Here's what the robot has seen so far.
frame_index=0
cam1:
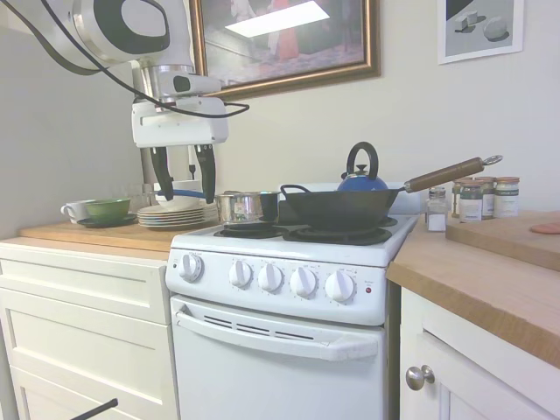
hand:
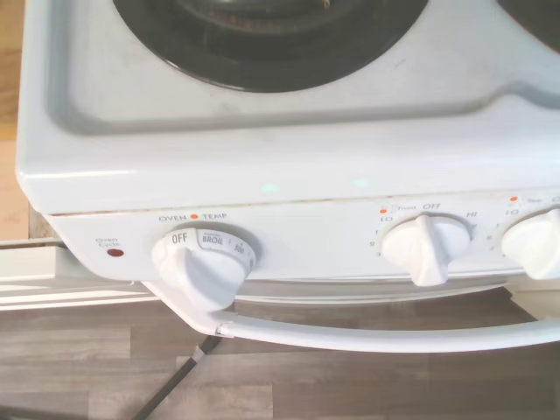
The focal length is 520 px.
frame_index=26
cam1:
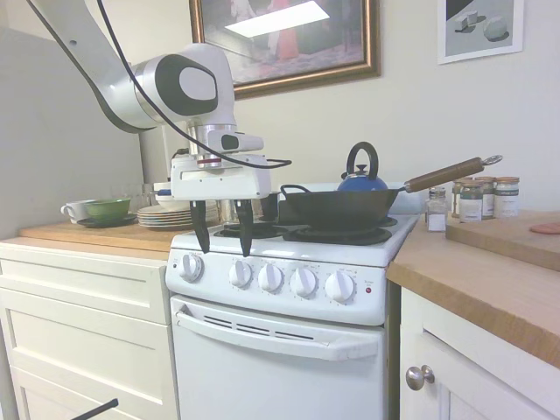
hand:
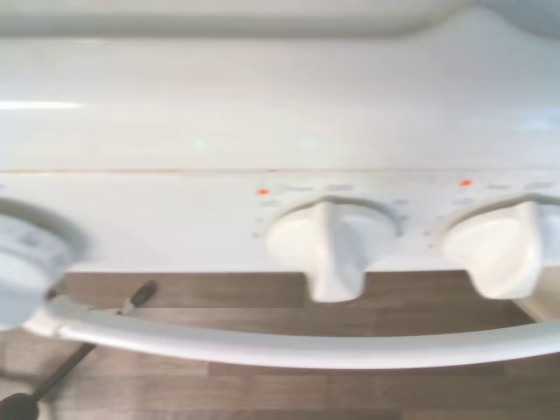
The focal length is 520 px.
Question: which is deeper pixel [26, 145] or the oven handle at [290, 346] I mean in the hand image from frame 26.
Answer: the oven handle at [290, 346]

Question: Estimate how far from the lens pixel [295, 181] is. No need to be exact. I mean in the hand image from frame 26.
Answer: approximately 7 inches

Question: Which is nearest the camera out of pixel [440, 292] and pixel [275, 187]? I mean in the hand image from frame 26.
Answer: pixel [275, 187]

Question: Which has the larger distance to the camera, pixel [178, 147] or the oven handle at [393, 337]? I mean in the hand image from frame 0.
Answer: the oven handle at [393, 337]

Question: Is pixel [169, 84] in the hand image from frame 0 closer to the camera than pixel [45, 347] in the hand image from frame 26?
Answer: yes

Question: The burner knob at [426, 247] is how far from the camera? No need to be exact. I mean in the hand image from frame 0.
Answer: approximately 11 inches

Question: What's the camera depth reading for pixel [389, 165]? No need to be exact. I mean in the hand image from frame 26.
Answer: approximately 7 inches

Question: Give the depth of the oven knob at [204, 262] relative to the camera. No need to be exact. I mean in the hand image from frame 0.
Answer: approximately 12 inches

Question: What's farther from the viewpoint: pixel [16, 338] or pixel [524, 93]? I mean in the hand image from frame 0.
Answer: pixel [16, 338]

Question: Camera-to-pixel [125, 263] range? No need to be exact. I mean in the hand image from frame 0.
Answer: approximately 13 inches

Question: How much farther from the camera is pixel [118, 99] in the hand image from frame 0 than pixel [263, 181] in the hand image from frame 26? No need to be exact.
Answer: 4 inches

